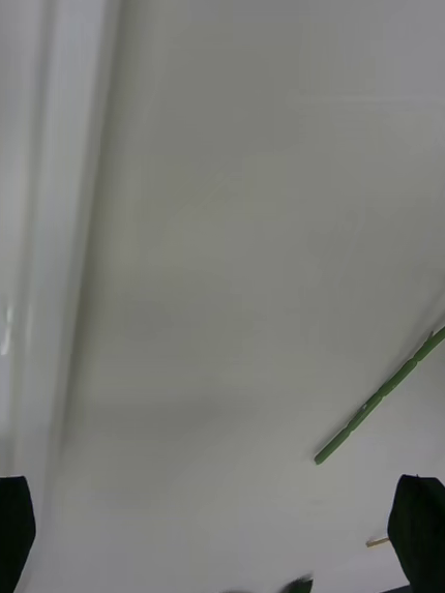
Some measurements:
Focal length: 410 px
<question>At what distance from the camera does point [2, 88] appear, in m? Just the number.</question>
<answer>0.137</answer>
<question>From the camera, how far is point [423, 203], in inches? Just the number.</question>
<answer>8.7</answer>
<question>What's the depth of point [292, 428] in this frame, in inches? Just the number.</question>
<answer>10.4</answer>
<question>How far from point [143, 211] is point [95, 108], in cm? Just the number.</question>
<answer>4.4</answer>
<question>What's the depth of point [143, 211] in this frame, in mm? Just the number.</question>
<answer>173</answer>
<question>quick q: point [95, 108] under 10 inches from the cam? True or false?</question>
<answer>true</answer>
